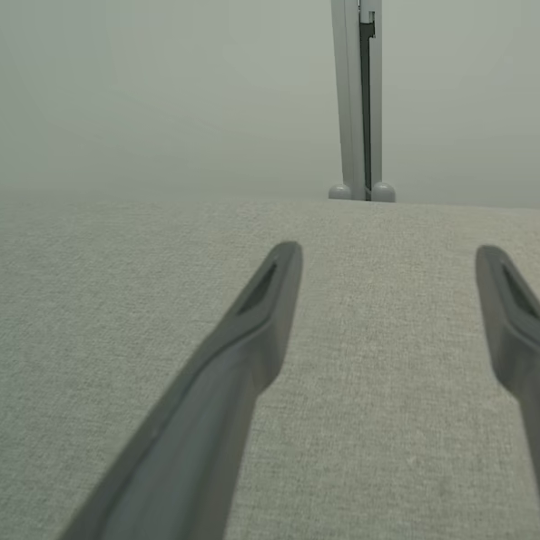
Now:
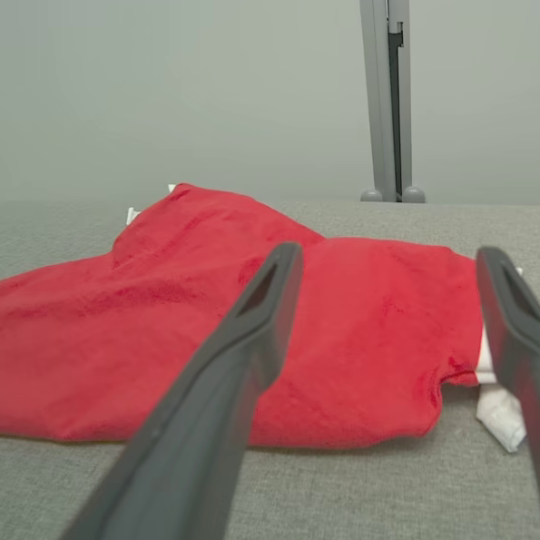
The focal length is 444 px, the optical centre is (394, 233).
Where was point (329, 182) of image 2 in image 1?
[296, 176]
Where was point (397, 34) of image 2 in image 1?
[368, 24]
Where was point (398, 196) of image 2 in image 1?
[368, 192]
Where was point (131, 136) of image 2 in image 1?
[85, 122]
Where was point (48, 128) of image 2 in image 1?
out of view
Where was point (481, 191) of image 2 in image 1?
[452, 189]
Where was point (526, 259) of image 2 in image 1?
hidden
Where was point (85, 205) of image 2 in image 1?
[27, 197]
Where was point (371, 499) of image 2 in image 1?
[314, 538]
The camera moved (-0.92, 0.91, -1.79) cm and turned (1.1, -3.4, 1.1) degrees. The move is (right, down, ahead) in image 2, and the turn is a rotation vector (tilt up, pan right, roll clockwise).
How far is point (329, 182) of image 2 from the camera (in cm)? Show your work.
Match in image 1: (296, 176)
Lens distortion: small
Corrected for the turn = (296, 176) rotated by (-1.1, 3.4, -1.1) degrees = (323, 187)
Shift in x = 323 - 329 = -6 px, too small to triangulate
Depth ≈ 75.9 cm
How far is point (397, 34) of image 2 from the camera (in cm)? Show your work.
Match in image 1: (368, 24)
Lens distortion: small
Corrected for the turn = (368, 24) rotated by (-1.1, 3.4, -1.1) degrees = (391, 35)
Shift in x = 391 - 397 = -6 px, too small to triangulate
Depth ≈ 64.5 cm
